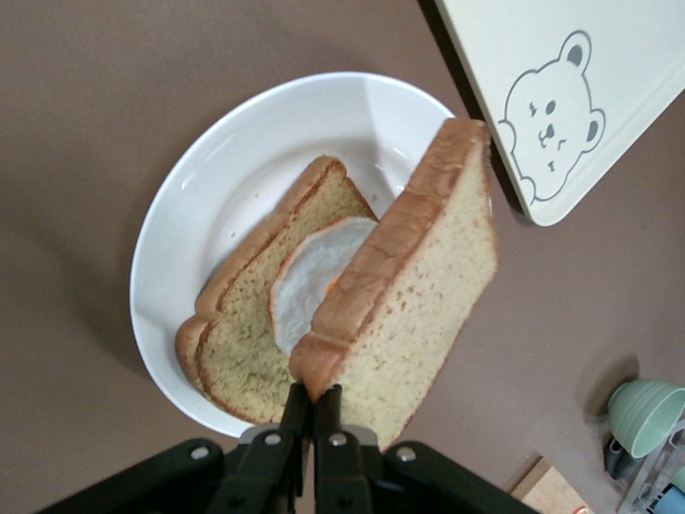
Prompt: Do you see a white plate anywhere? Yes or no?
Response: yes

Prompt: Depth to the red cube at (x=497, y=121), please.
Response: no red cube in this image

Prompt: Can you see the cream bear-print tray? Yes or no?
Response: yes

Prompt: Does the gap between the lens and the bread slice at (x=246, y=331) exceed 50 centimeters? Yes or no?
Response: no

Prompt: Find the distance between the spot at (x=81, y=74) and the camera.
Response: approx. 17.5 centimeters

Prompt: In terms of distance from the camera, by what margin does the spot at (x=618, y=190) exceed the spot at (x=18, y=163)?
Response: approx. 23.2 centimeters

